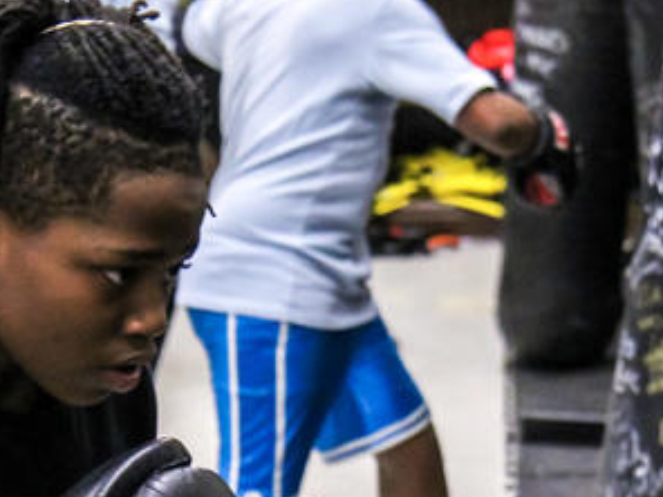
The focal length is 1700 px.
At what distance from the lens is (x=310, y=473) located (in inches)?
155

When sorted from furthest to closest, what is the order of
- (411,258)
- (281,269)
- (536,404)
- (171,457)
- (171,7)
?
(411,258) → (536,404) → (171,7) → (281,269) → (171,457)

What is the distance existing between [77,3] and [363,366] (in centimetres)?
144

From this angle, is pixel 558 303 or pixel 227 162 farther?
pixel 558 303

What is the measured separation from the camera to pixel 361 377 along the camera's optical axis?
8.59ft

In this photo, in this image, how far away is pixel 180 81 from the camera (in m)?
1.21

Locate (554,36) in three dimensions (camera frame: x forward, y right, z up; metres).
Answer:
(4.57, 0.60, 0.57)

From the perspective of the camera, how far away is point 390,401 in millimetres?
2627

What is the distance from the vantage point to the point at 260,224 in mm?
2530

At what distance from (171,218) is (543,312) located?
3.66 m

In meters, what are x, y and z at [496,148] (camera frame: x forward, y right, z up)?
(2.59, 0.25, 0.15)

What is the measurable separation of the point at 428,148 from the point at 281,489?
15.0 ft

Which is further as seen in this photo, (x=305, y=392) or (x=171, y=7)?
(x=171, y=7)

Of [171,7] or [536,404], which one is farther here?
[536,404]

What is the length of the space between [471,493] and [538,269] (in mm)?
1061

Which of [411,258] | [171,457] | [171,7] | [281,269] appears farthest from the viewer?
[411,258]

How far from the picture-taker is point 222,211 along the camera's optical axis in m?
2.56

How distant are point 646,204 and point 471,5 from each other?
204 inches

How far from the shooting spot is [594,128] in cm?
455

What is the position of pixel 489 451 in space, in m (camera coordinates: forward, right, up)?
(4.11, 0.38, -0.49)

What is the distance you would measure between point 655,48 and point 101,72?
2.99 metres

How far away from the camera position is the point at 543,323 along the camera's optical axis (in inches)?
186

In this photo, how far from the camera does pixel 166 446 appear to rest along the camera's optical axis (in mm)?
1194
